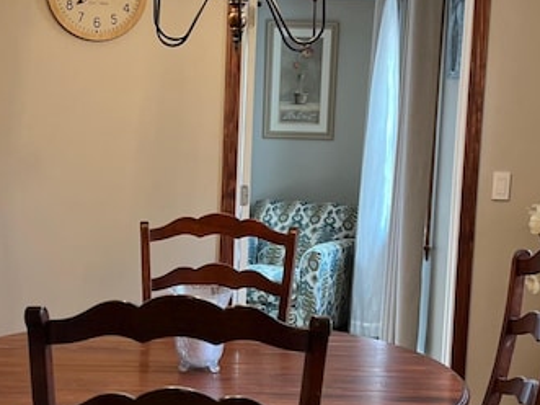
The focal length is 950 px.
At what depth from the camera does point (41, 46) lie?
363cm

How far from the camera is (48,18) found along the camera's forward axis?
363cm

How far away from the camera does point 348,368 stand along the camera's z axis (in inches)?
91.2

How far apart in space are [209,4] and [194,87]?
1.04ft

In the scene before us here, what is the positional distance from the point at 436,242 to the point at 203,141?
1.41 meters

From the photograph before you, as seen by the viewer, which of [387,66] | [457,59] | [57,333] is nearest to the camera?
[57,333]

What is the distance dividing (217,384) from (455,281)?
6.23 ft

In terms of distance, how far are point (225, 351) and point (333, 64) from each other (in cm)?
443

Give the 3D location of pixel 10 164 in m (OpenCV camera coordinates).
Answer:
(-1.00, -0.15, 3.65)

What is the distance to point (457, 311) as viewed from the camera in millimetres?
3821

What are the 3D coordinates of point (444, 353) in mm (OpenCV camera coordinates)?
(711, 616, 3892)

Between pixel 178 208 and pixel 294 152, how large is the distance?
119 inches

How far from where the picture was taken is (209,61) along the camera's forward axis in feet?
12.1

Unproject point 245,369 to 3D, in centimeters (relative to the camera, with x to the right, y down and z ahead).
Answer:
(-6, 40, 227)

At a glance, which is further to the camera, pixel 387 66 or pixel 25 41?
pixel 387 66

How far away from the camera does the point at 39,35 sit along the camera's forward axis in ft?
11.9

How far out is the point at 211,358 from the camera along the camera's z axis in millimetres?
2246

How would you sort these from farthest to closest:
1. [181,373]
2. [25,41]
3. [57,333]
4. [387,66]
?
[387,66]
[25,41]
[181,373]
[57,333]

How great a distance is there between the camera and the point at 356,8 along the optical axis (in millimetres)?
6667

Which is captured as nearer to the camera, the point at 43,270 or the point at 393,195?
the point at 43,270

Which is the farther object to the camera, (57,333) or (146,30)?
(146,30)

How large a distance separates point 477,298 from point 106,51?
1.74 meters

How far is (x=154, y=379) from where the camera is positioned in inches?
84.2
